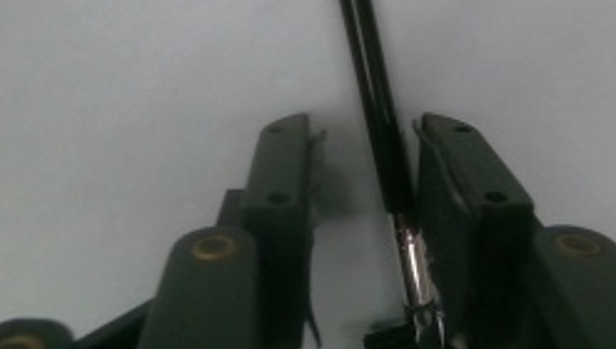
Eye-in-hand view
Q1. What is the true 3D distance from the thin black brush near [360, 16] to the spot at pixel [514, 41]? A rough figure will do.
A1. 3 centimetres.

Q2. please estimate depth for the thin black brush near [360, 16]
A rough figure will do.
A2. 10 centimetres.

Q3. How far from the camera would you say the spot at pixel [514, 41] is? A rough figure will do.
A3. 10 centimetres.

Q4. how far away is the spot at pixel [452, 103] from the camera in this shot
A rough figure will do.
A4. 10 centimetres.

Q5. Taking depth into account, what's the distance between the spot at pixel [68, 3] and the spot at pixel [68, 163]? A rough figure will do.
A5. 3 centimetres.

Q6. Would you say the spot at pixel [68, 163] sits under 20 centimetres away from the camera?
A6. Yep.

Q7. I need the actual distance from the spot at pixel [452, 103] to the spot at pixel [589, 178], not the on-screen one. A rough figure will do.
A7. 3 centimetres.

Q8. What's the distance from my viewpoint to the spot at pixel [68, 3]? A rough figure will do.
A8. 10 centimetres.

